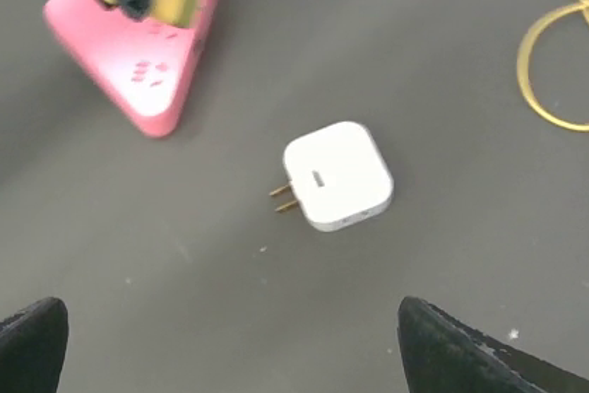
1. Please work out how wide the white two-prong adapter at (338, 174) is. Give it in millimetres.
61 mm
2. Where along the depth axis is the pink power strip at (143, 61), counting from the camera (millimetres)?
396 mm
